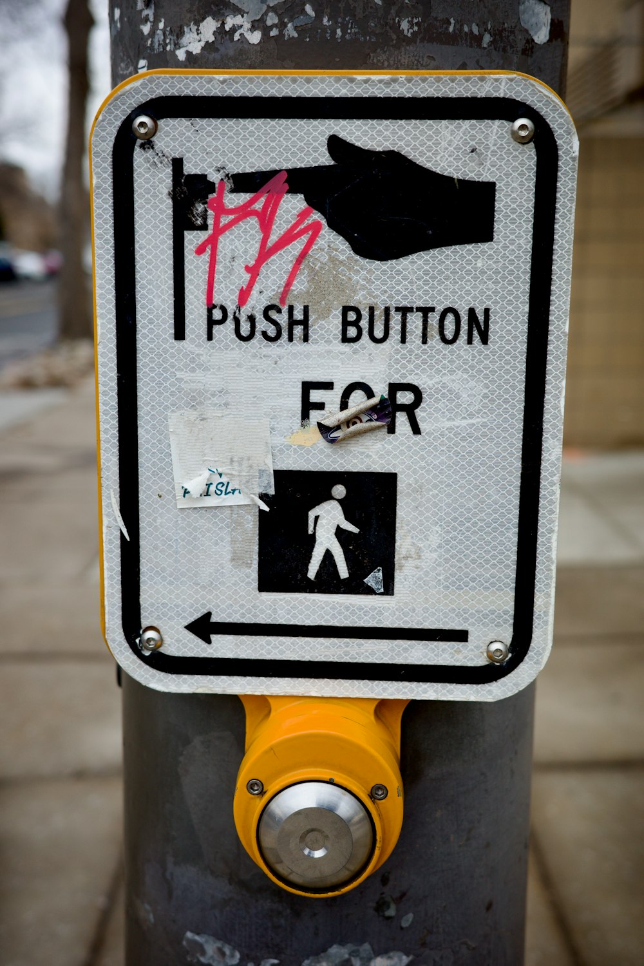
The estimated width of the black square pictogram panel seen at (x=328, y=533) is 7 cm.
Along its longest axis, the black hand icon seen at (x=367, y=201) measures 15 cm.
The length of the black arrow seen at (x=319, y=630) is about 14 cm.
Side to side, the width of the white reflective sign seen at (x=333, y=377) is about 23 cm.
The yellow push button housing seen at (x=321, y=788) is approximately 8 cm in width.
